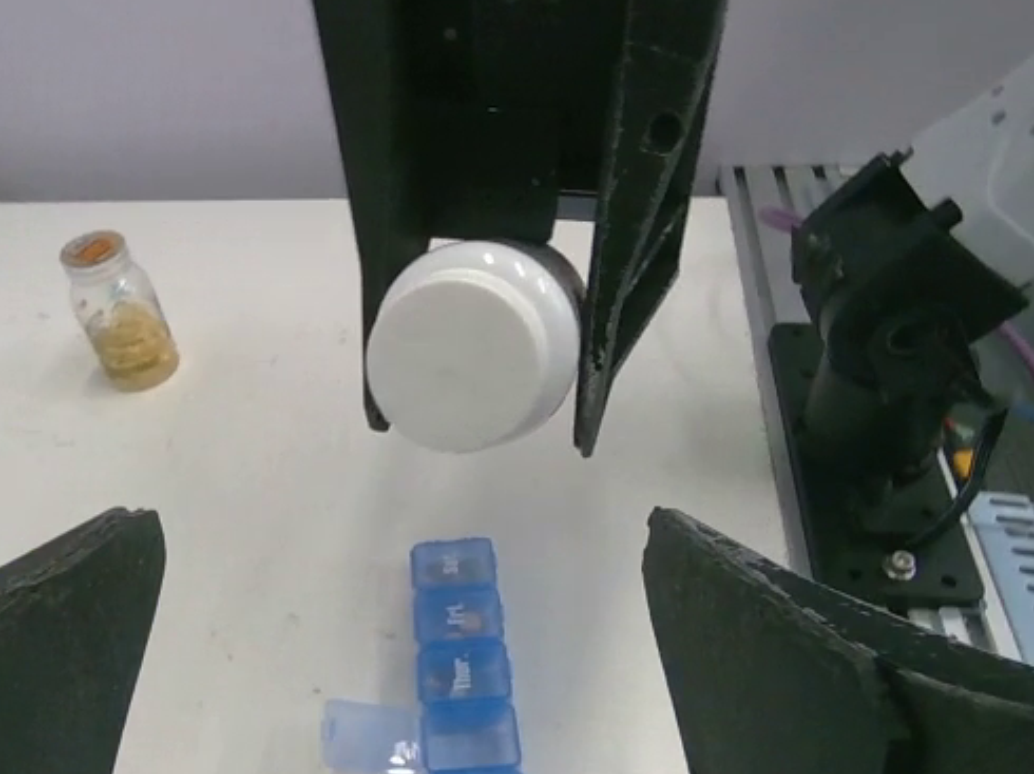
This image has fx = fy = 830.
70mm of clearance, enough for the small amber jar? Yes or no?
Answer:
yes
